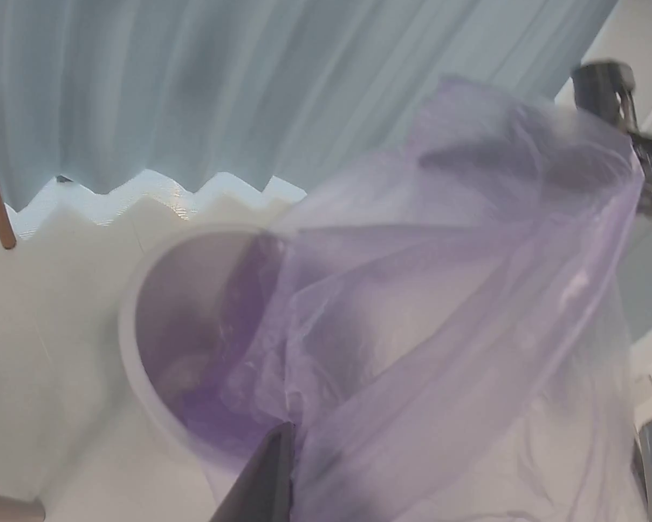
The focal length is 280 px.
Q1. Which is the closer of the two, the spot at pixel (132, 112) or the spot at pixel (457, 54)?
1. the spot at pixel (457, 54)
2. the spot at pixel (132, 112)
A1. 2

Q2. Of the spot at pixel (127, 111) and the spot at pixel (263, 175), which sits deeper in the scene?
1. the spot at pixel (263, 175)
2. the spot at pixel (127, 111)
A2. 1

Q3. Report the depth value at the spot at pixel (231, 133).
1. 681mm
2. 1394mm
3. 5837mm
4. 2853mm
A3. 1

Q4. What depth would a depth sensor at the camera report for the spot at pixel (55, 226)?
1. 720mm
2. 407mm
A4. 2

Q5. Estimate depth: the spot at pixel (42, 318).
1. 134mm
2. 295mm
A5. 2

